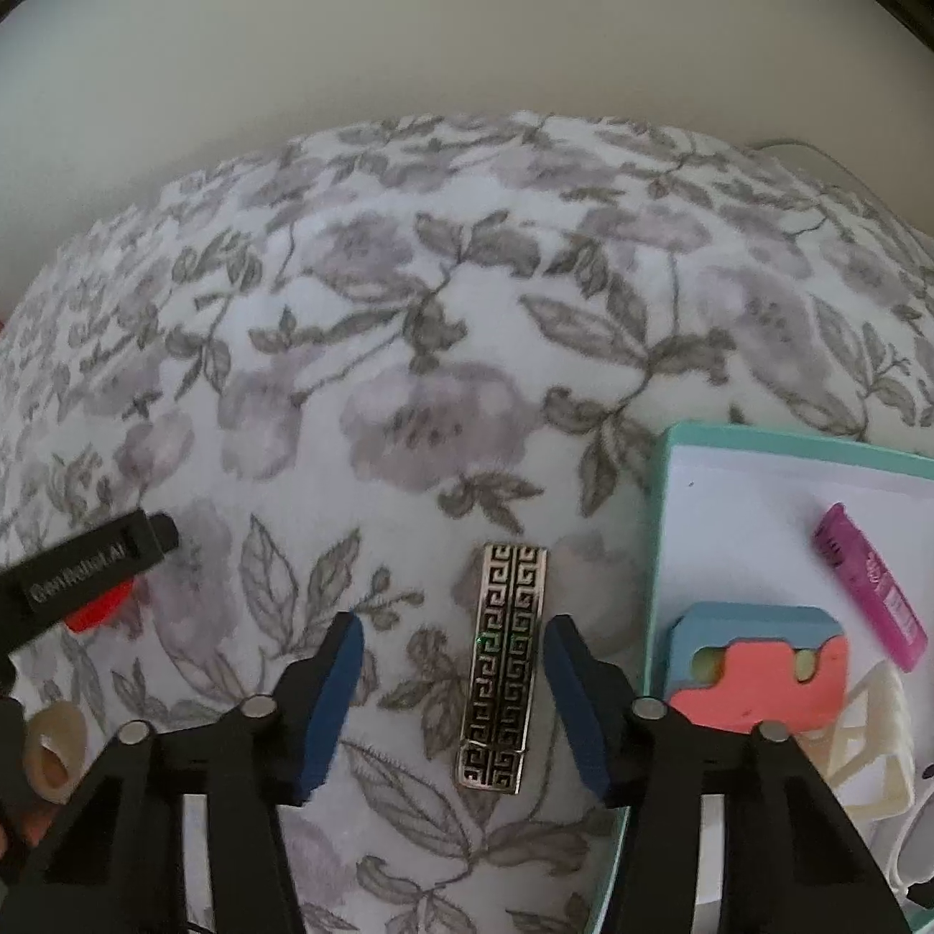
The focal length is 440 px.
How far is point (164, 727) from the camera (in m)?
0.16
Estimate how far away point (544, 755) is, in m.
0.13
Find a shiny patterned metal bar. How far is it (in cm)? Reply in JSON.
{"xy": [495, 724], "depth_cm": 12.3}
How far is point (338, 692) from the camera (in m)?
0.09
